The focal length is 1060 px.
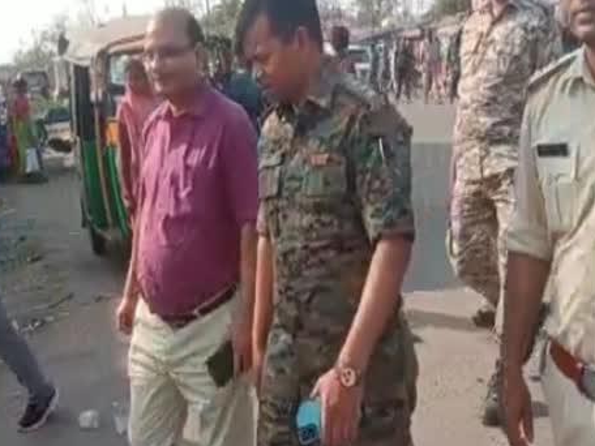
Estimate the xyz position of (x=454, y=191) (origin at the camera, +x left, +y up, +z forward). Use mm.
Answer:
(-730, 149, 4947)

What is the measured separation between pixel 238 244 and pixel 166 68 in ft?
1.91

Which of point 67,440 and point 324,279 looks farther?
point 67,440

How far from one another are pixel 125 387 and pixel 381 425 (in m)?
3.32

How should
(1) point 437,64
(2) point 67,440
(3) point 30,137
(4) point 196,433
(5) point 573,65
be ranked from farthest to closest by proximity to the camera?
1. (1) point 437,64
2. (3) point 30,137
3. (2) point 67,440
4. (4) point 196,433
5. (5) point 573,65

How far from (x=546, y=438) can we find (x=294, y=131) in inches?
96.0

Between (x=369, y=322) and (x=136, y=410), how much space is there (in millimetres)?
1174

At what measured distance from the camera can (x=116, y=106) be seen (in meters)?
8.66

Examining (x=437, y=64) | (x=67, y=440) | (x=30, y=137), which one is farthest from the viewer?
(x=437, y=64)

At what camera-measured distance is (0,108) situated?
21.5 metres

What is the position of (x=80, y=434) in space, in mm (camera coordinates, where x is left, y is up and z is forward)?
(1035, -1010, 5028)

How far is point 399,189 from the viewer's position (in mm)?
2465

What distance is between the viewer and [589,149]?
2.19m

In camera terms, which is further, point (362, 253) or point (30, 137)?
point (30, 137)

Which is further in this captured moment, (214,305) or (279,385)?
(214,305)

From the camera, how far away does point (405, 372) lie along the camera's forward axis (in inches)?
103

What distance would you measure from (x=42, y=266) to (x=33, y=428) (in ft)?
15.6

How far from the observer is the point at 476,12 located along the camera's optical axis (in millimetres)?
4826

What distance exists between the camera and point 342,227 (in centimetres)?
255

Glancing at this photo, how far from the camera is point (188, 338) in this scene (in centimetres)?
321

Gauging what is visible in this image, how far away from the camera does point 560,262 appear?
231 centimetres

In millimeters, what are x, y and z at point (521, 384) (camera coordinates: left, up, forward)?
(-506, -364, 2425)

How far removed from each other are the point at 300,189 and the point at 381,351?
44cm
